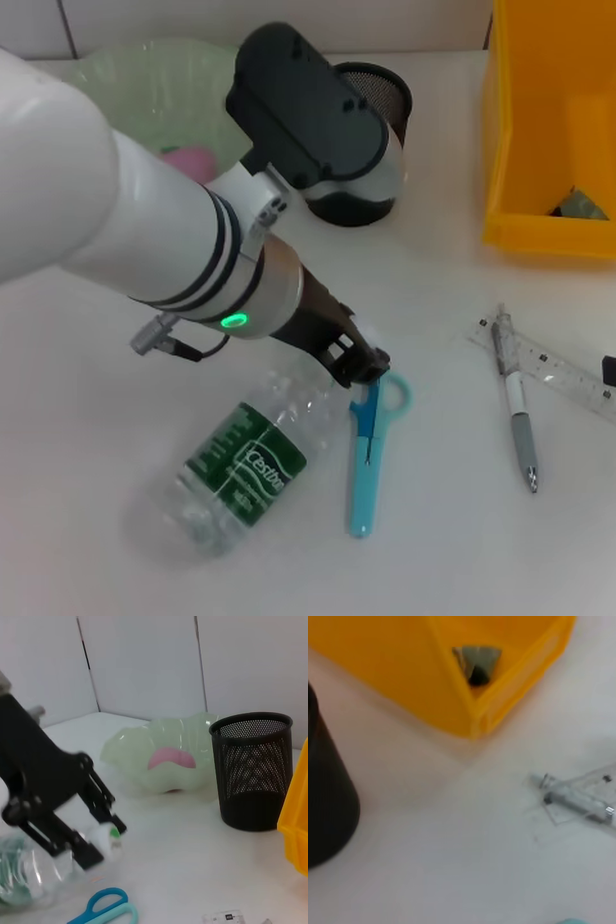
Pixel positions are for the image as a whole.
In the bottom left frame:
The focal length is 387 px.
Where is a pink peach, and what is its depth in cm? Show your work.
Position in the image: (170, 758)
Edge pixels: (150, 758), (192, 757)
Span in the image = √((192 - 150)² + (758 - 757)²) = 42 px
True span ≈ 5.5 cm
Depth = focal length × true span / span in the image = 387 × 5.5 / 42 = 50.7 cm
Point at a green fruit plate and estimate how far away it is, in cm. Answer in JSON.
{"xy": [129, 748], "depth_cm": 59.6}
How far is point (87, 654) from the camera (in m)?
0.953
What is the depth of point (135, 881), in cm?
35.8
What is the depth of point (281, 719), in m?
0.404
